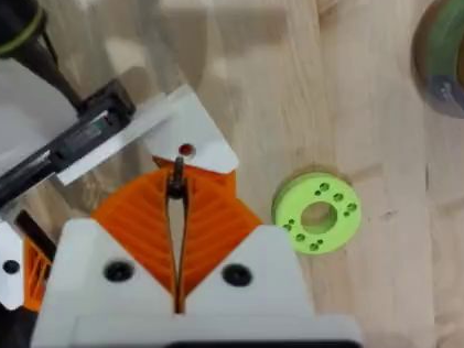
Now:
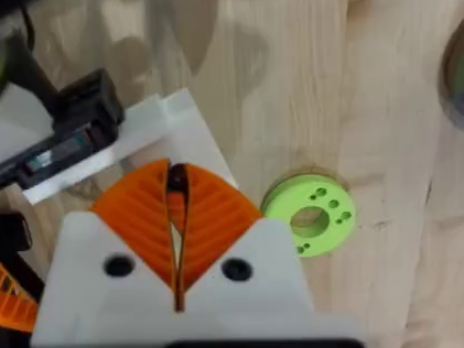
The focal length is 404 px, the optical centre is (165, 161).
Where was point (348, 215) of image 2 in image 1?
[354, 206]
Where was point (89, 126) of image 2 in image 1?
[107, 113]
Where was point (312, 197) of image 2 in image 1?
[317, 193]
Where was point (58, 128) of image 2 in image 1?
[82, 117]
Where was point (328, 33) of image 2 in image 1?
[306, 43]
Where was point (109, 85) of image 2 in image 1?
[121, 88]
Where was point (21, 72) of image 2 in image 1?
[53, 77]
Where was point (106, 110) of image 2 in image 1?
[121, 101]
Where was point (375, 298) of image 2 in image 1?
[398, 293]
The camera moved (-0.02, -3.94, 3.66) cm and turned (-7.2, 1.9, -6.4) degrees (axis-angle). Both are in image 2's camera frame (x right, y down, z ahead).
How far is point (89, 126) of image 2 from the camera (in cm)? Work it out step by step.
Match in image 1: (107, 113)
Lens distortion: small
Without the rotation = (107, 113) rotated by (7.2, -1.9, 6.4) degrees = (100, 53)
Shift in y = 53 - 126 = -73 px
Pixels from centre = 53 - 161 = -108 px
Depth = (focal length · move down - pixels from centre · move ahead) / shift = (404 · (-3.94) - (-108) · 3.66) / (-73) = (-1591.76 - (-395.28)) / (-73) = -1196.48 / (-73) = 16.4 cm
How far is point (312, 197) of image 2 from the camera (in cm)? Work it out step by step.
Match in image 1: (317, 193)
Lens distortion: small
Without the rotation = (317, 193) rotated by (7.2, -1.9, 6.4) degrees = (300, 158)
Shift in y = 158 - 197 = -39 px
Pixels from centre = 158 - 161 = -3 px
Depth = (focal length · move down - pixels from centre · move ahead) / shift = (404 · (-3.94) - (-3) · 3.66) / (-39) = (-1591.76 - (-10.98)) / (-39) = -1580.78 / (-39) = 40.5 cm
